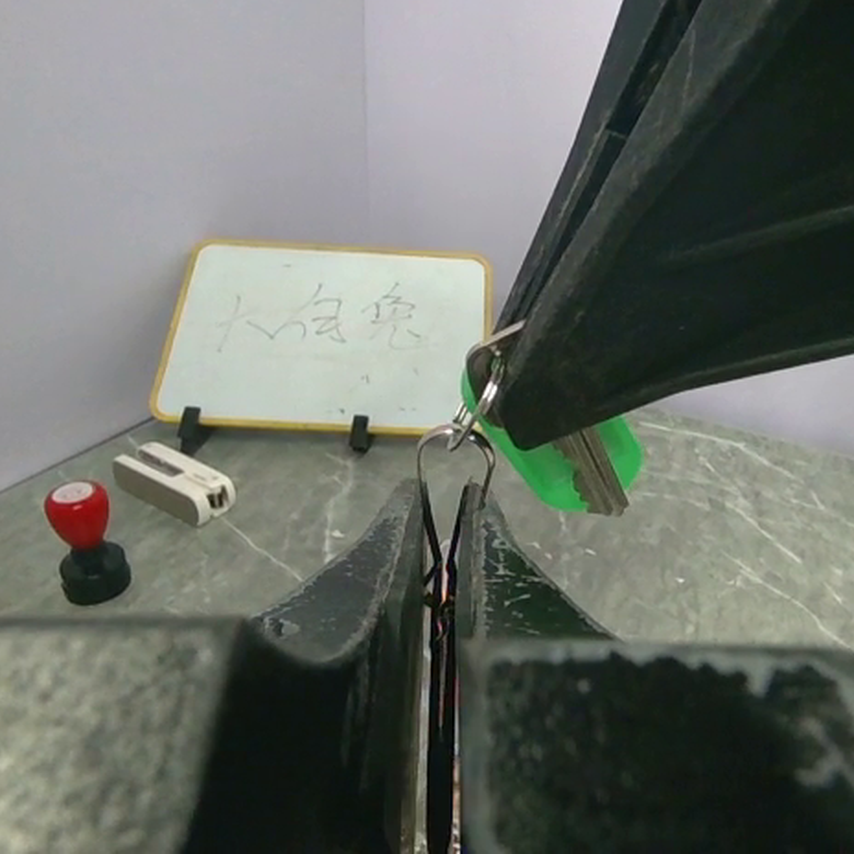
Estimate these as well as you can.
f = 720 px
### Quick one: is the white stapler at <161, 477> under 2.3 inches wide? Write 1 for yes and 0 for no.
1

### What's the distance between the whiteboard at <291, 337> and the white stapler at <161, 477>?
7.4 inches

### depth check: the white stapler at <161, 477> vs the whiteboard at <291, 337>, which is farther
the whiteboard

